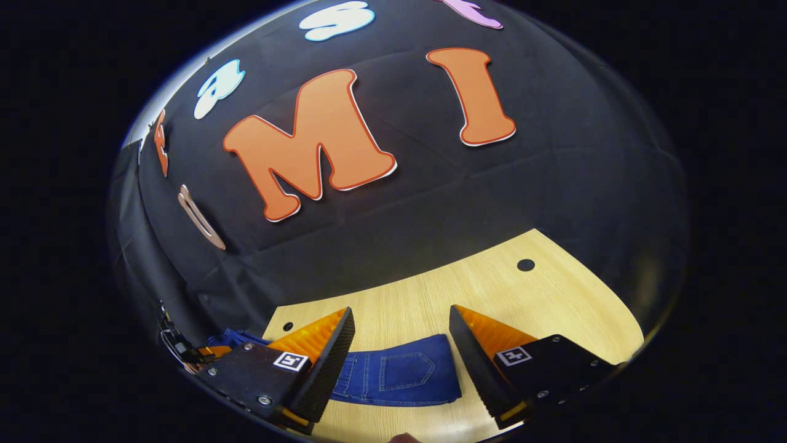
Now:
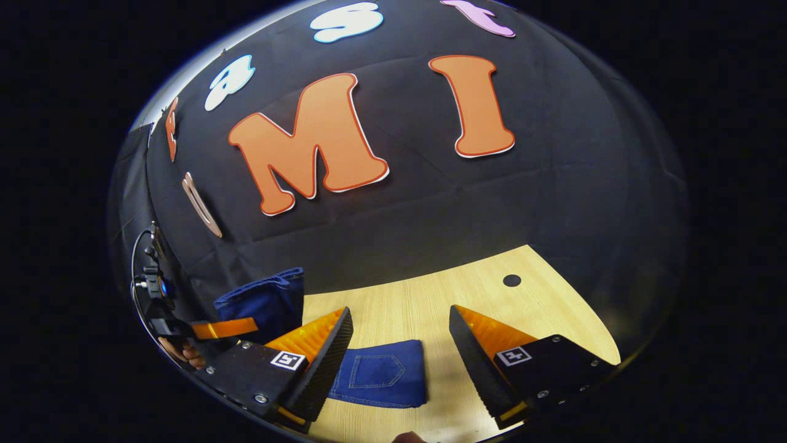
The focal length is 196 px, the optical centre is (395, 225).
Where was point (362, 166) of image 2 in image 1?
[369, 161]
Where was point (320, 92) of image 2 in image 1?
[318, 89]
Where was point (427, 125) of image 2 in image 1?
[430, 116]
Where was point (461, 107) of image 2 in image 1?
[462, 97]
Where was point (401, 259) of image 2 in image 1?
[414, 254]
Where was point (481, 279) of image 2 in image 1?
[495, 267]
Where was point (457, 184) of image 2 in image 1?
[464, 174]
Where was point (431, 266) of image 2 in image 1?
[444, 259]
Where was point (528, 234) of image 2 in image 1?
[535, 218]
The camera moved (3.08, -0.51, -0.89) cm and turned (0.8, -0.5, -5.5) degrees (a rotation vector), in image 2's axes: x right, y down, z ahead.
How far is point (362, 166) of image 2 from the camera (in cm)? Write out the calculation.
Match in image 1: (369, 161)
Lens distortion: too large to triangulate
Estimated depth ≈ 36.6 cm
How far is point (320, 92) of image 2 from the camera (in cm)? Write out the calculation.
Match in image 1: (318, 89)
Lens distortion: too large to triangulate
Estimated depth ≈ 27.8 cm
